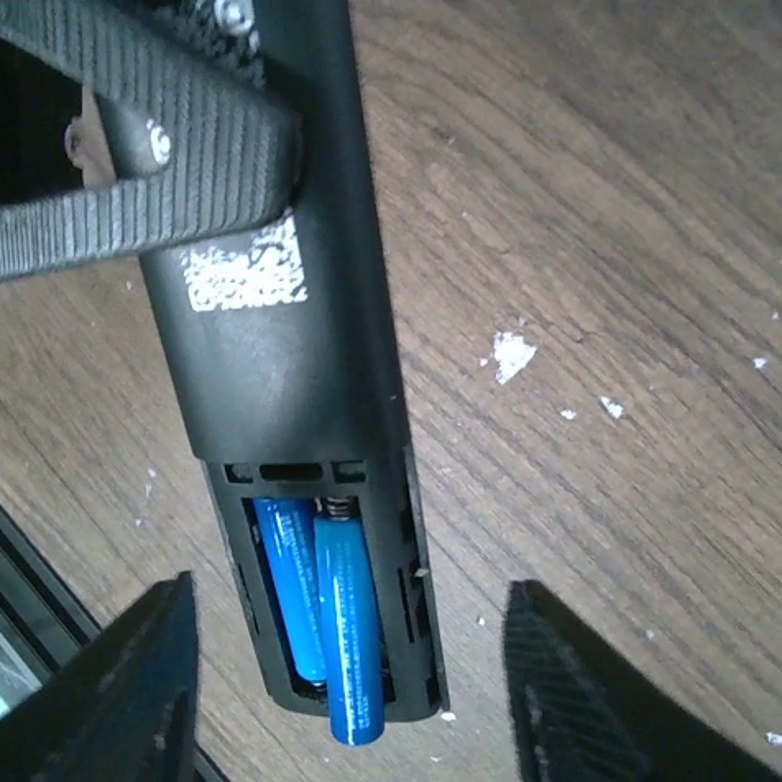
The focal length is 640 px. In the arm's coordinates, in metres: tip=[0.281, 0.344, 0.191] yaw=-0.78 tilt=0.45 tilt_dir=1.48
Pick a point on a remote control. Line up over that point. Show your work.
Remote control: at (280, 322)
Where the gripper would land: (406, 575)
Error right in the image: about -0.014 m
Error up in the image: about 0.044 m
Image right, in the arm's axes = (cos(yaw), sin(yaw)) = (cos(-0.78), sin(-0.78)) = (0.711, -0.703)
Image up, in the arm's axes = (-sin(yaw), cos(yaw)) = (0.703, 0.711)
Move = error right * image right + error up * image up = -0.014 * (0.711, -0.703) + 0.044 * (0.703, 0.711) = (0.021, 0.041) m
New position = tip + move = (0.281, 0.344) + (0.021, 0.041) = (0.302, 0.385) m
Length of the move = sqrt(0.021^2 + 0.041^2) = 0.046 m
Lined up already (within 0.02 m)? 0.046 >= 0.02, so no
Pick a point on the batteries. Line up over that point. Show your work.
Batteries: at (349, 659)
Where the gripper would land: (406, 575)
Error right in the image: about -0.009 m
Error up in the image: about -0.016 m
Image right, in the arm's axes = (cos(yaw), sin(yaw)) = (cos(-0.78), sin(-0.78)) = (0.711, -0.703)
Image up, in the arm's axes = (-sin(yaw), cos(yaw)) = (0.703, 0.711)
Move = error right * image right + error up * image up = -0.009 * (0.711, -0.703) + (-0.016) * (0.703, 0.711) = (-0.018, -0.005) m
New position = tip + move = (0.281, 0.344) + (-0.018, -0.005) = (0.263, 0.339) m
Length of the move = sqrt((-0.018)^2 + (-0.005)^2) = 0.019 m
Lined up already (within 0.02 m)? 0.019 < 0.02, so yes
